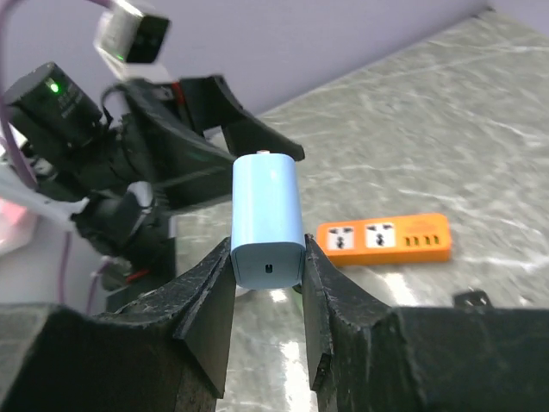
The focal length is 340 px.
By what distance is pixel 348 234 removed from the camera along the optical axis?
43.7 centimetres

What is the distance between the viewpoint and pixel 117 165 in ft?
0.995

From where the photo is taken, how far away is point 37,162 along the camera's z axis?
0.338 meters

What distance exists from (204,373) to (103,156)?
264 millimetres

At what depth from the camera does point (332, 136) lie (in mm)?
596

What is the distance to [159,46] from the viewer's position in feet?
0.927

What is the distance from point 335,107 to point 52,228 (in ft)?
2.165

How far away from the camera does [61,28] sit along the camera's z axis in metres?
0.565

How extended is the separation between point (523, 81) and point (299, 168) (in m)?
0.374

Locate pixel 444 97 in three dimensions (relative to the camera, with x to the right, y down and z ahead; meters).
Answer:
(0.282, -0.180, 0.552)

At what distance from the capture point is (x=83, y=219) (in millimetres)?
454

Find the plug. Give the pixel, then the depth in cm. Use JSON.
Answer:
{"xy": [266, 206], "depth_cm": 12.5}

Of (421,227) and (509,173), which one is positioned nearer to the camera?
(421,227)

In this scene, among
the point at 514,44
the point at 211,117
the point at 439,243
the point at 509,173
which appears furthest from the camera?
the point at 514,44

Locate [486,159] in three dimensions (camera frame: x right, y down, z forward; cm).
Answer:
(29.3, -6.4, 45.9)

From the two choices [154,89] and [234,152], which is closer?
[154,89]

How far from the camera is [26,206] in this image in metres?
0.431

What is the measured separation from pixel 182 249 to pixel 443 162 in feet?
1.409
